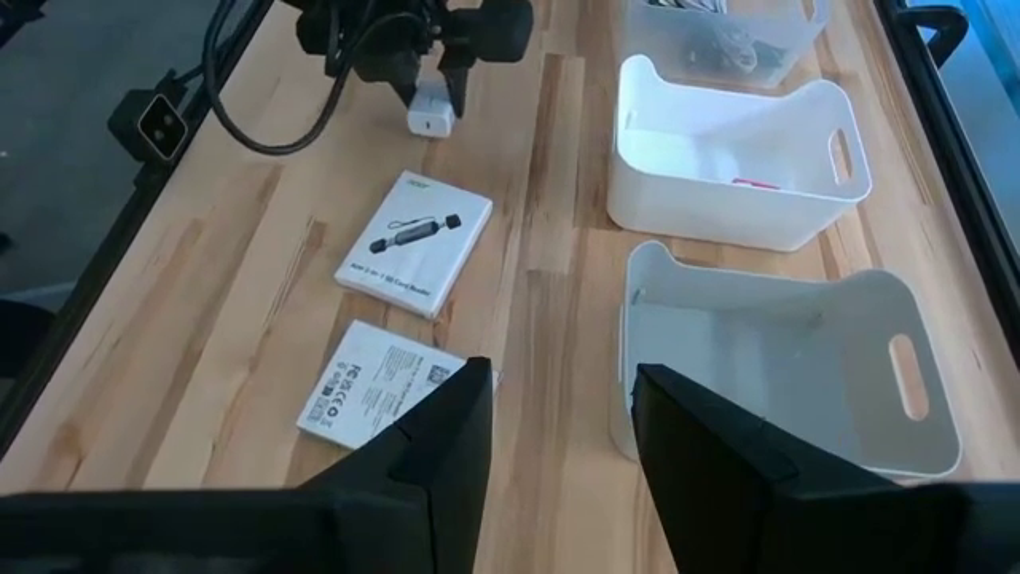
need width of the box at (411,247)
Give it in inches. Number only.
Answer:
3.4
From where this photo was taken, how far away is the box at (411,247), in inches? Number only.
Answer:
16.1
